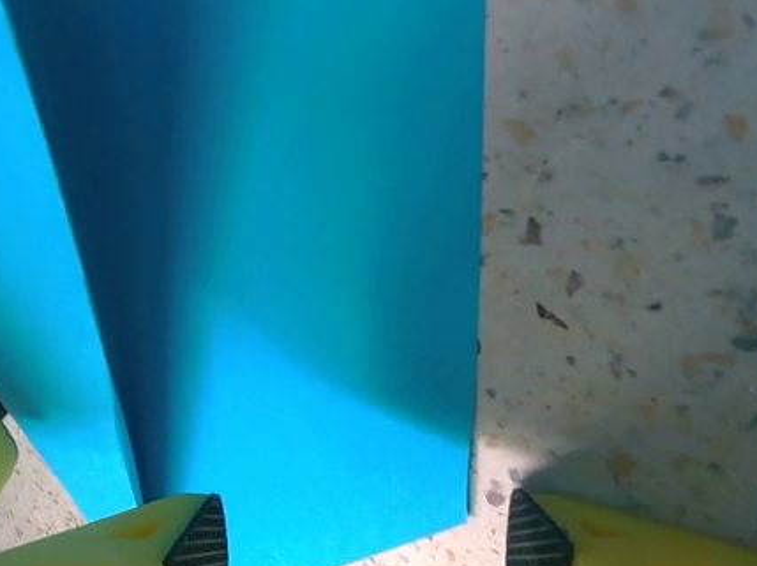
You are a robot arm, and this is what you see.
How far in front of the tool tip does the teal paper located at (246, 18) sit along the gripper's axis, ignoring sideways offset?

about 2.5 cm

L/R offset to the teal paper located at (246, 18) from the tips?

left: 1.6 cm

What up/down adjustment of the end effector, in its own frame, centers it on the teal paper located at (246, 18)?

up: 6.2 cm

